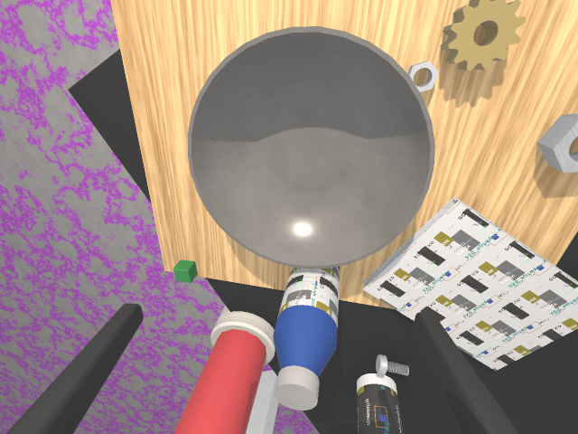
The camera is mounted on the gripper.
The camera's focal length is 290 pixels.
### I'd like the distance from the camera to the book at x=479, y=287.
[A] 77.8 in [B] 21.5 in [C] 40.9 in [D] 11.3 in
D

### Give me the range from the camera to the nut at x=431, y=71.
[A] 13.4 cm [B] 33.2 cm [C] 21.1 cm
C

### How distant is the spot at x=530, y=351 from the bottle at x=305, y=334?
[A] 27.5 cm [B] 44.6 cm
A

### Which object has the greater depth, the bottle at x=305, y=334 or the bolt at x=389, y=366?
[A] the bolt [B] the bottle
A

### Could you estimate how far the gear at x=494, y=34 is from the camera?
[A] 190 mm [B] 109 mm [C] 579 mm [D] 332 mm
A

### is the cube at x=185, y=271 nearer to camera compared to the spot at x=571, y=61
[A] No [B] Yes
A

